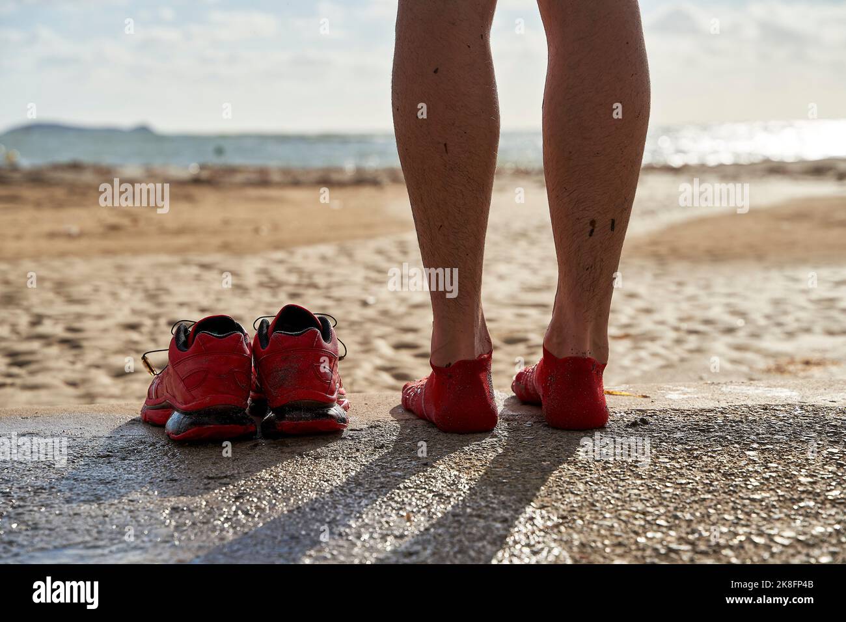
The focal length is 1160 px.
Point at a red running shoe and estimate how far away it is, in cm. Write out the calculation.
Pixel: (297, 374)
Edge pixels: (290, 304), (304, 433)
Size in pixels = sqrt((304 - 290)^2 + (433 - 304)^2) = 130 px
True size: about 12.9 cm
Depth = focal length * true size / size in pixels = 1160 * 12.9 / 130 = 115.1 cm
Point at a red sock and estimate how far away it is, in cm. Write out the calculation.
Pixel: (565, 391)
Edge pixels: (518, 371), (608, 408)
Size in pixels = sqrt((608 - 518)^2 + (408 - 371)^2) = 97 px
True size: about 9.7 cm
Depth = focal length * true size / size in pixels = 1160 * 9.7 / 97 = 116.0 cm
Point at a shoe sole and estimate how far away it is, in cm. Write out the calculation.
Pixel: (202, 423)
Edge pixels: (141, 419), (254, 425)
Size in pixels = sqrt((254 - 141)^2 + (425 - 419)^2) = 113 px
True size: about 11.0 cm
Depth = focal length * true size / size in pixels = 1160 * 11.0 / 113 = 112.9 cm
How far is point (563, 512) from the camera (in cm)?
96.0
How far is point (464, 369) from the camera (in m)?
1.145
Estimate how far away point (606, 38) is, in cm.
108.7
